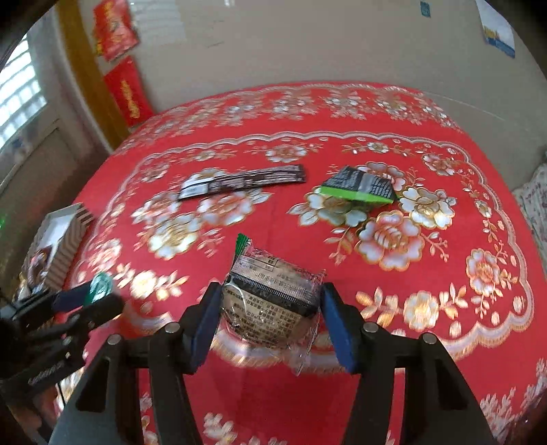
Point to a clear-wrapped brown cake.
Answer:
(270, 301)

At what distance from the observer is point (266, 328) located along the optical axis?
0.10 meters

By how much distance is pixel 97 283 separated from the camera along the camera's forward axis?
0.14 meters

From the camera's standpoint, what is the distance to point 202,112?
419 millimetres

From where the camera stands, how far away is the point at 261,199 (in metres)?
0.20

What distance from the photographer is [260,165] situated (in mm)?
238

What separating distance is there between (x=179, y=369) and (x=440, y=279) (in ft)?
0.58

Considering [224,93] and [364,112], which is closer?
[364,112]

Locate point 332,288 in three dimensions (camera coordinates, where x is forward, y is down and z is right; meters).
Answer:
(0.104, 0.030, 0.032)

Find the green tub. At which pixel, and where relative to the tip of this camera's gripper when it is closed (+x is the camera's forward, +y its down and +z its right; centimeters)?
(99, 283), offset (0.6, 1.0, -15.3)

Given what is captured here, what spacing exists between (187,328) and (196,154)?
27.6cm

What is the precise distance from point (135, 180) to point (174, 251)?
0.20 meters

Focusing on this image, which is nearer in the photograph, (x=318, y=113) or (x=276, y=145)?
(x=276, y=145)

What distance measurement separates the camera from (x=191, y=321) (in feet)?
0.25

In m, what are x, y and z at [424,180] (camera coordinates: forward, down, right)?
(0.182, -0.056, 0.168)

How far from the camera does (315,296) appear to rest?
0.343 feet

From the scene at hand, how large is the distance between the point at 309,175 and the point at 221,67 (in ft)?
1.58

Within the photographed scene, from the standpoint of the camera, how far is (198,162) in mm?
271
